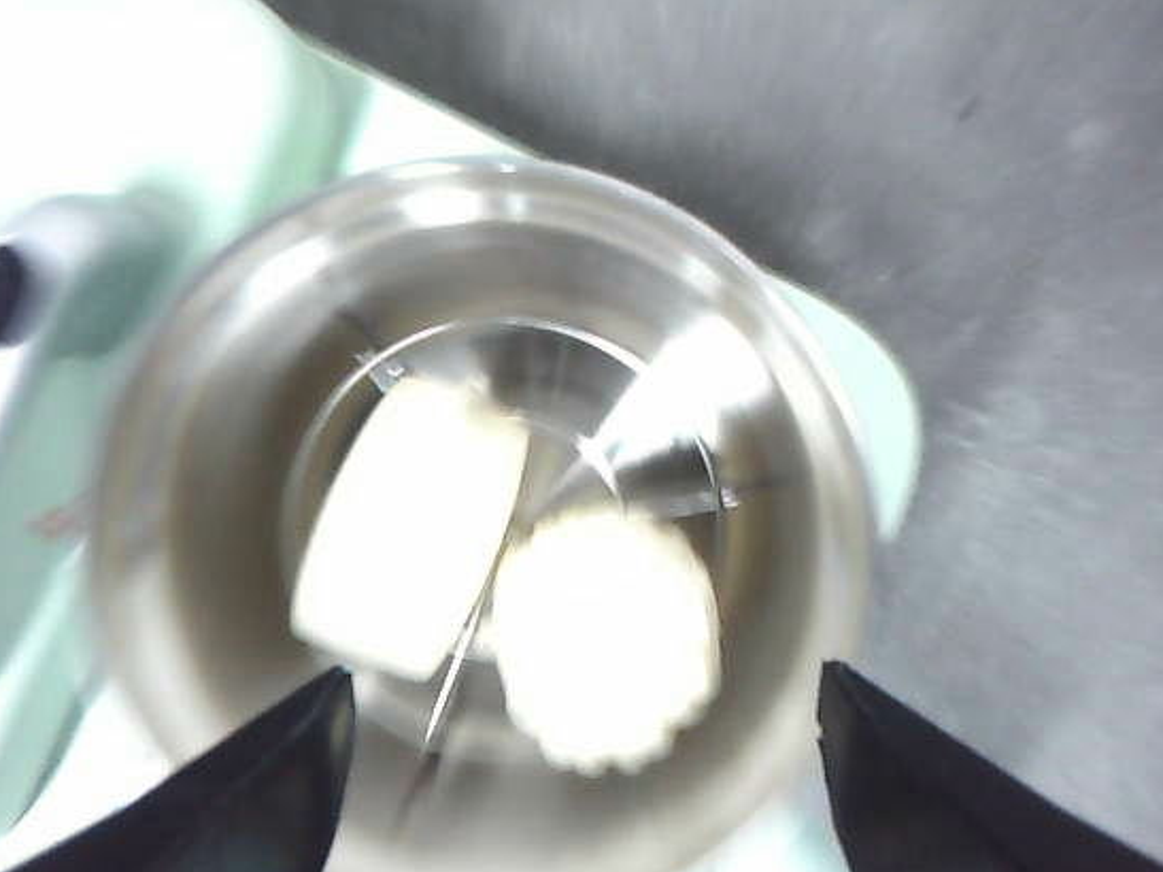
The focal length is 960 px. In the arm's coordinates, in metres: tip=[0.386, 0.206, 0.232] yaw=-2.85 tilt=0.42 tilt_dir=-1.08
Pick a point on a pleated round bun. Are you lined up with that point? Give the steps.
Pleated round bun: pixel (609, 636)
Spot straight below the gripper: (619, 622)
Gap right in the image: about -0.002 m
Gap up in the image: about -0.004 m
Image right, in the arm's axes = (cos(yaw), sin(yaw)) = (cos(-2.85), sin(-2.85)) = (-0.958, -0.287)
Image up, in the arm's axes = (-sin(yaw), cos(yaw)) = (0.287, -0.958)
Move = gap right * image right + gap up * image up = -0.002 * (-0.958, -0.287) + (-0.004) * (0.287, -0.958) = (0.001, 0.004) m
New position = tip + move = (0.386, 0.206) + (0.001, 0.004) = (0.387, 0.210) m
Length of the move = sqrt(0.001^2 + 0.004^2) = 0.004 m
Lined up (within 0.02 m)? 0.004 < 0.02, so yes
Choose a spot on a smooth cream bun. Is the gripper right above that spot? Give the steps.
Smooth cream bun: pixel (411, 522)
Spot straight below the gripper: (619, 622)
Gap right in the image: about -0.043 m
Gap up in the image: about 0.020 m
Image right, in the arm's axes = (cos(yaw), sin(yaw)) = (cos(-2.85), sin(-2.85)) = (-0.958, -0.287)
Image up, in the arm's axes = (-sin(yaw), cos(yaw)) = (0.287, -0.958)
Move = gap right * image right + gap up * image up = -0.043 * (-0.958, -0.287) + 0.020 * (0.287, -0.958) = (0.047, -0.007) m
New position = tip + move = (0.386, 0.206) + (0.047, -0.007) = (0.433, 0.199) m
Length of the move = sqrt(0.047^2 + (-0.007)^2) = 0.048 m
Lined up (within 0.02 m)? 0.048 >= 0.02, so no
